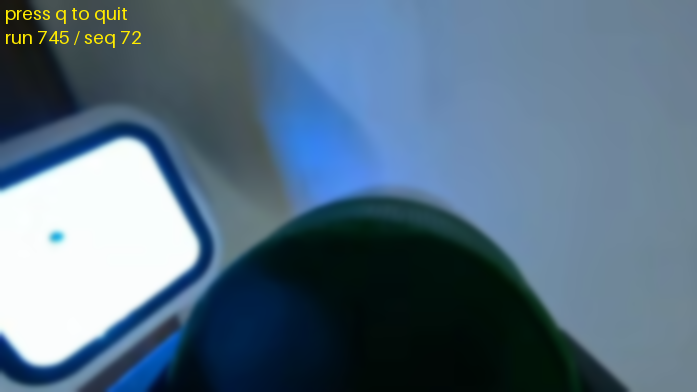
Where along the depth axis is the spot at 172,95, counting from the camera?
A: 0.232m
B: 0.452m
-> A
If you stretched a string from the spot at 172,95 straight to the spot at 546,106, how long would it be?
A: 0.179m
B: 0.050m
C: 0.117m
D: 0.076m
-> A
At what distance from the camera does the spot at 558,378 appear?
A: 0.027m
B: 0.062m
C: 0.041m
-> B
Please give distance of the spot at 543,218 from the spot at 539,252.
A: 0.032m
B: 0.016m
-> B
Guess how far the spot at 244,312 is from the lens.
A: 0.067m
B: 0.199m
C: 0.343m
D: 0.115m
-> A
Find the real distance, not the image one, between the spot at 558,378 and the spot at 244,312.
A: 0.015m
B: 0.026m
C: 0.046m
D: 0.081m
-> C
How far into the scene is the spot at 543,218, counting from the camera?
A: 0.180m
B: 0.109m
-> A
